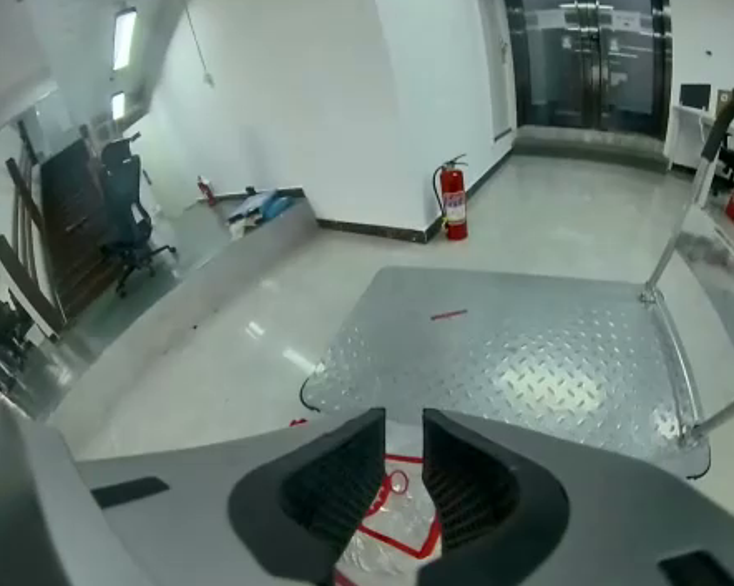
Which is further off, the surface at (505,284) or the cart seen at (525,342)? the surface at (505,284)
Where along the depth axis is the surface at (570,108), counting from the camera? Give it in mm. 1933 millimetres
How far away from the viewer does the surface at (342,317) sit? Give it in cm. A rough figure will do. 117 centimetres
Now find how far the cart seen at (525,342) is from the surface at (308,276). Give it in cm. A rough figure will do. 126 centimetres
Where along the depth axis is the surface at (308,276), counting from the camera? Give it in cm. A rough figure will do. 154 centimetres
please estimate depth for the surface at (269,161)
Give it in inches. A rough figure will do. 75 inches
